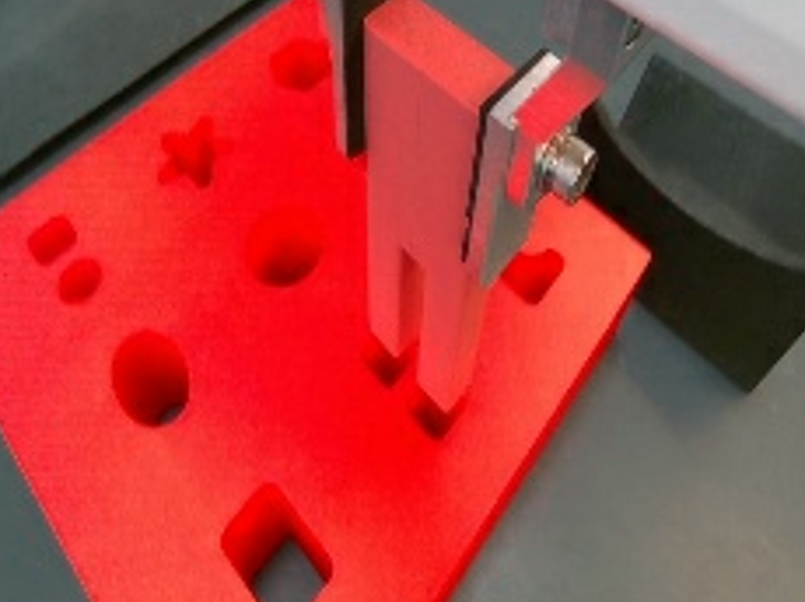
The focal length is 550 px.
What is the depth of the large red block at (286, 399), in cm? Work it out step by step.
Real span ≈ 23.4 cm
Edges: (17, 197), (479, 544)
Span in the image = √((479 - 17)² + (544 - 197)²) = 578 px
Depth = focal length · real span / span in the image = 550 · 23.4 / 578 = 22.3 cm
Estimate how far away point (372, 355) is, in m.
0.231
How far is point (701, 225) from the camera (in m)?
0.244
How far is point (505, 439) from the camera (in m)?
0.205
